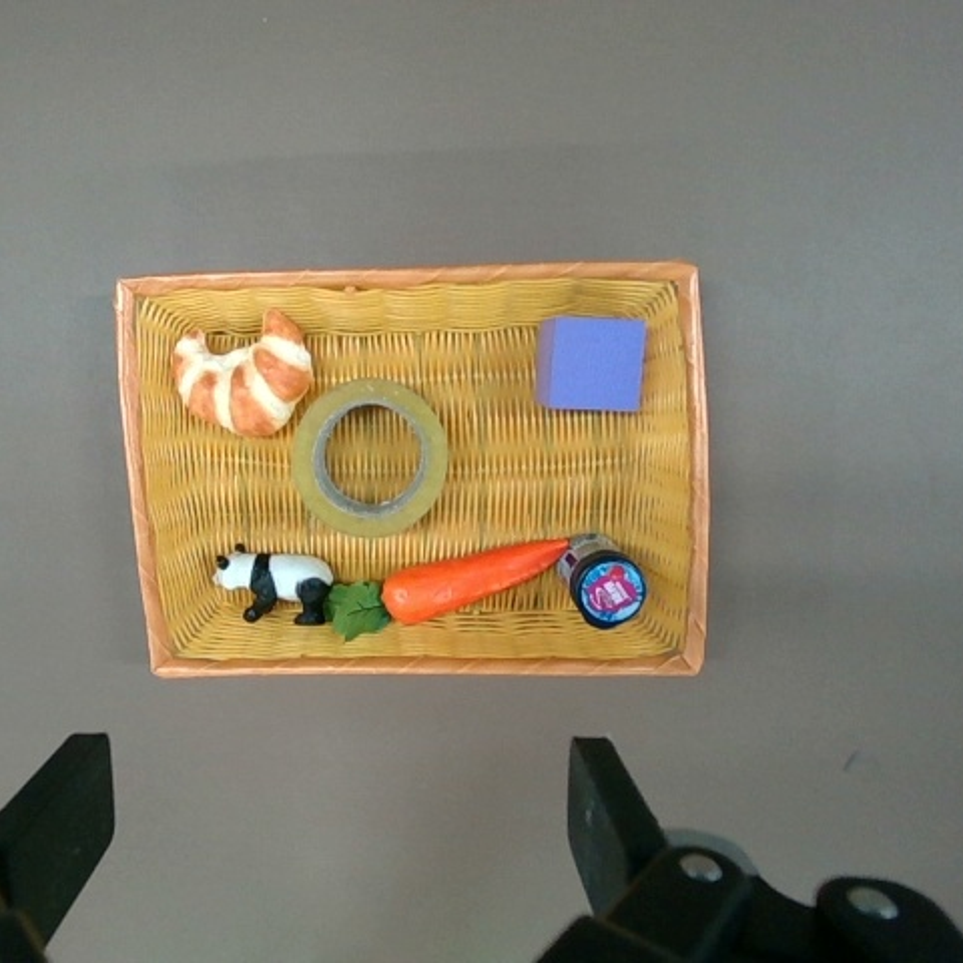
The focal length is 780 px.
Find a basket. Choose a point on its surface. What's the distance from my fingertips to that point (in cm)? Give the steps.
Where the fingertips would meet: pixel (340, 784), depth ≈ 16.4 cm
Basket: pixel (536, 472), depth ≈ 58.8 cm
Forward = object depth - fingertip depth = 58.8 - 16.4 = 42.4 cm
Right of the fingertips ≈ 12.1 cm
Down from the fingertips ≈ -7.6 cm
Distance = sqrt(forward^2 + right^2 + down^2) = sqrt(42.4^2 + 12.1^2 + (-7.6)^2) = 44.7 cm
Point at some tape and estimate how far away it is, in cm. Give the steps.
Position in the image: (364, 520)
Edge pixels: (370, 380), (370, 536)
Apparent size = 536 - 380 = 156 px
Actual size ≈ 11.1 cm
Distance from the camera = focal length * actual size / apparent size = 780 * 11.1 / 156 = 55.5 cm
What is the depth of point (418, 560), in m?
0.600
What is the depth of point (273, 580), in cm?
57.8
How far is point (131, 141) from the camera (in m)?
0.578
